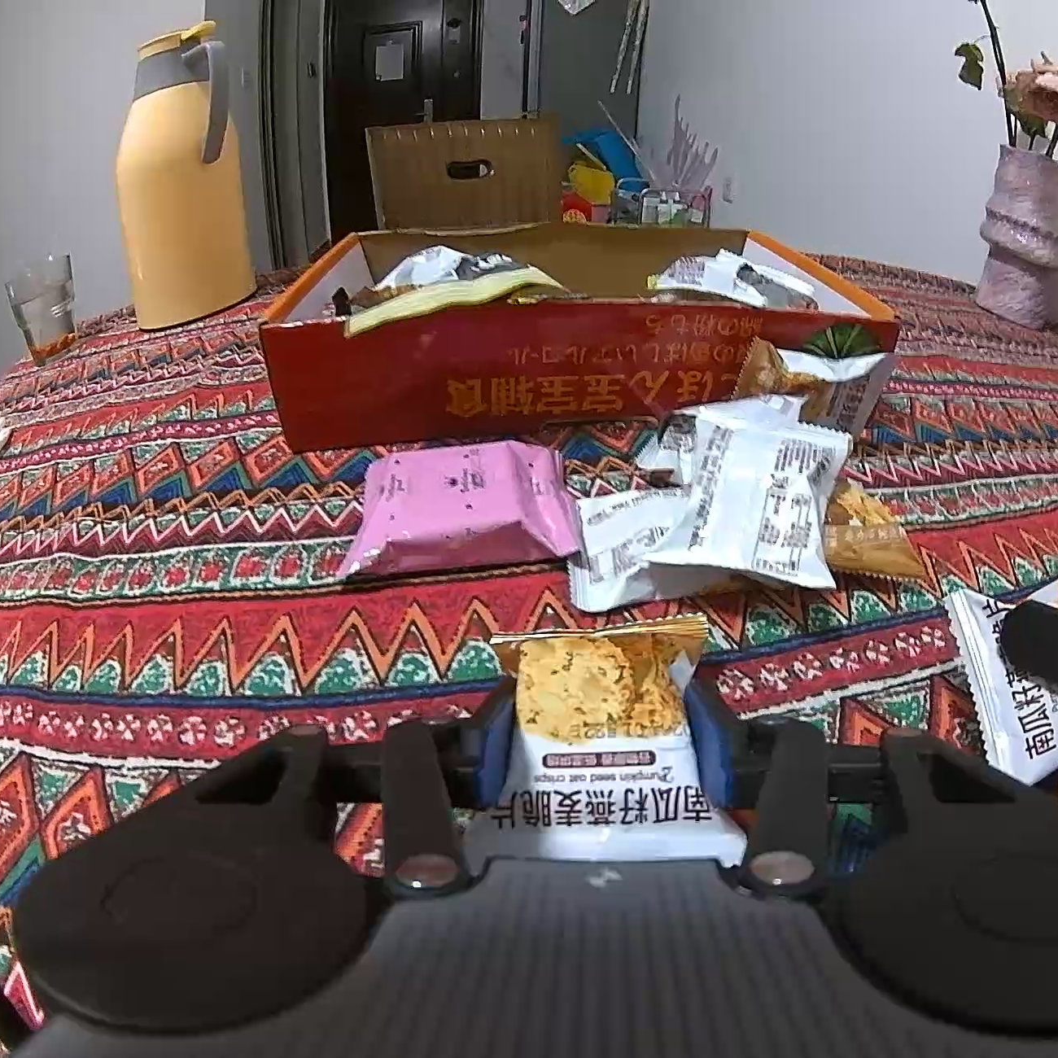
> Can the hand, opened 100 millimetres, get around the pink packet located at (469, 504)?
yes
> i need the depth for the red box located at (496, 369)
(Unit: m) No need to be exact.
0.27
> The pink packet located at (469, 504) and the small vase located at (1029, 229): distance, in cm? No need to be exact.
77
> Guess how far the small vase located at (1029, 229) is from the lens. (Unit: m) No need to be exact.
0.55
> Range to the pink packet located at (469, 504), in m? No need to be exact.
0.21
